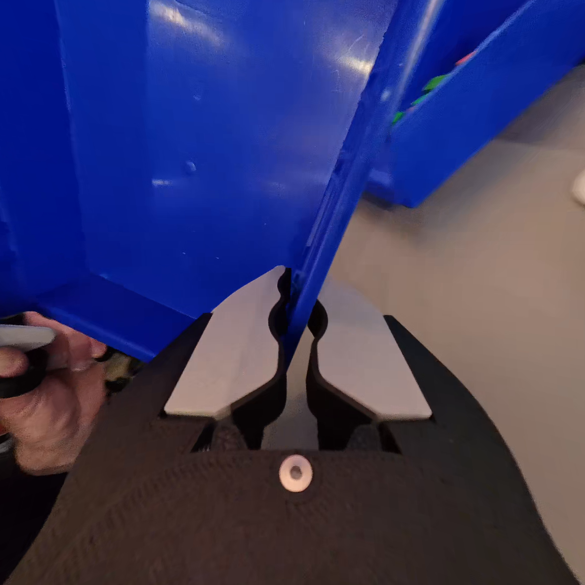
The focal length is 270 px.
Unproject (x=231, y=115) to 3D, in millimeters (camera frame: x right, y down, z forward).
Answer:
(-35, -102, 153)

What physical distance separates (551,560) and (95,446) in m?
0.085

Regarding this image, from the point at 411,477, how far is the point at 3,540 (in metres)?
0.354

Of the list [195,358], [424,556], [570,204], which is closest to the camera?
[424,556]

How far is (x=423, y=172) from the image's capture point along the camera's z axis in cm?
27.0

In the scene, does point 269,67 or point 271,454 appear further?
point 269,67

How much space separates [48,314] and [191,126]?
0.610ft

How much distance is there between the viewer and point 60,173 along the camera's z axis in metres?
0.186

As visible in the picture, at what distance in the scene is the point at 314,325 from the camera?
109mm

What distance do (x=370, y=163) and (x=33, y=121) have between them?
210 mm

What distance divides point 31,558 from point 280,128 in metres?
0.173

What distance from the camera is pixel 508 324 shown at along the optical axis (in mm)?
191

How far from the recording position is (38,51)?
0.152 m

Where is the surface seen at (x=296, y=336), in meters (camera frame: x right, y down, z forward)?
(0.001, 0.017, 0.104)

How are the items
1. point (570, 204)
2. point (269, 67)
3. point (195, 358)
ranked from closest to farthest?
point (195, 358), point (269, 67), point (570, 204)

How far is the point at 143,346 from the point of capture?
0.672 feet

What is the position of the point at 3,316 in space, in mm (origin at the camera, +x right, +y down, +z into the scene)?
(-215, 17, 205)

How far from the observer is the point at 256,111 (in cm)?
14.9

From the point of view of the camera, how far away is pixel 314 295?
0.308 ft

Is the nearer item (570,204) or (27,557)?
(27,557)

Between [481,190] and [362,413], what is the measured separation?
0.289m

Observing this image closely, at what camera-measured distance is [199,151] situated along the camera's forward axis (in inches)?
6.53

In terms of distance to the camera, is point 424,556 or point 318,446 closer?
point 424,556
